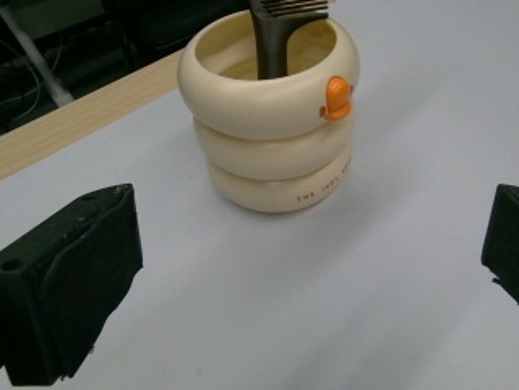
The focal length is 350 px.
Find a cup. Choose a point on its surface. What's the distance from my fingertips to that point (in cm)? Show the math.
Where the fingertips would meet: at (318, 201), depth ≈ 11.2 cm
Cup: at (273, 125), depth ≈ 17.7 cm
Forward = object depth − fingertip depth = 17.7 − 11.2 = 6.5 cm
Right of the fingertips ≈ -1.7 cm
Down from the fingertips ≈ -3.7 cm
Distance = √(forward² + right² + down²) = √(6.5² + (-1.7)² + (-3.7)²) = 7.7 cm
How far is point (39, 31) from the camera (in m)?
1.313
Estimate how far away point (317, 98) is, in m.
0.172
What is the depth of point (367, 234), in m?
0.224
